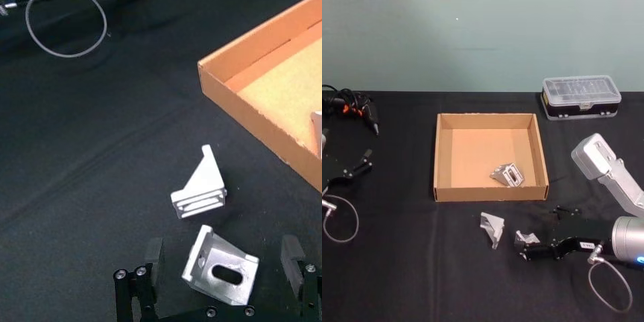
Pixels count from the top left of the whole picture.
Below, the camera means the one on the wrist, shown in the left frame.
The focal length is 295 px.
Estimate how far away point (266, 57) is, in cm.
34.1
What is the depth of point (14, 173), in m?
0.285
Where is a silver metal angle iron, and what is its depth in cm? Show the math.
Pixel: (220, 271)
Endpoints: (210, 296), (233, 245)
Size in pixels = √((233 − 210)² + (296 − 245)²) = 56 px
True size ≈ 3.7 cm
Distance = focal length × true size / size in pixels = 295 × 3.7 / 56 = 19.5 cm
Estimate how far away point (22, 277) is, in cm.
22.7
